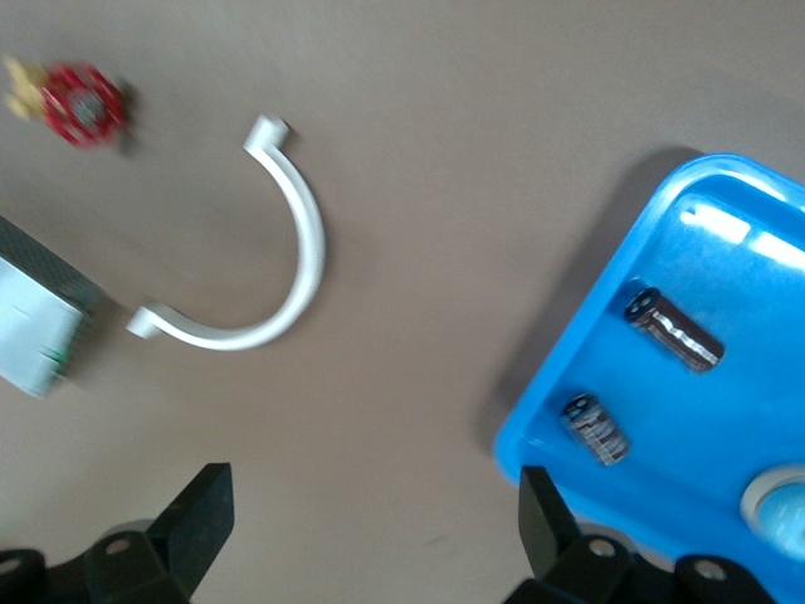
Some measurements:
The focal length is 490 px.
[INFO] gap fingertips the valve @ (83, 103): 12.5 inches
[INFO] the tray @ (705, 208) offset from the fingertips along pointing direction: 6.4 inches
[INFO] L/R of the tray @ (705, 208) w.r.t. gripper: right
